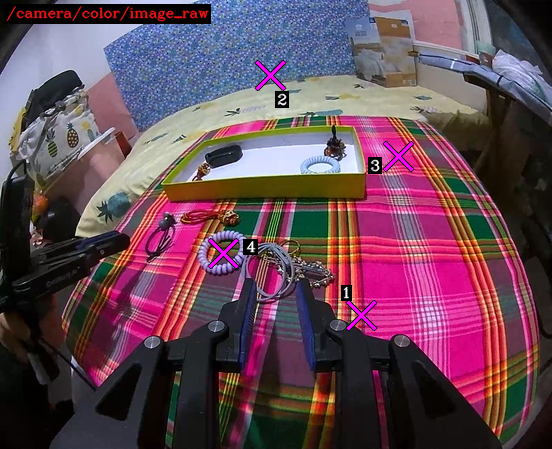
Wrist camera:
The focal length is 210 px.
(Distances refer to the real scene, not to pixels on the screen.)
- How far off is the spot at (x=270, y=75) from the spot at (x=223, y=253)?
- 1.488 m
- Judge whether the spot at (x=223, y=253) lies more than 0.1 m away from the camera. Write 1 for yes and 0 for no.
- 1
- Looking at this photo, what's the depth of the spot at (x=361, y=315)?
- 0.139 m
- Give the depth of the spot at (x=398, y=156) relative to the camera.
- 0.271 m
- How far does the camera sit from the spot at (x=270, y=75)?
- 1.196 m
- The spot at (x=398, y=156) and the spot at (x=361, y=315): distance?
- 0.254 m
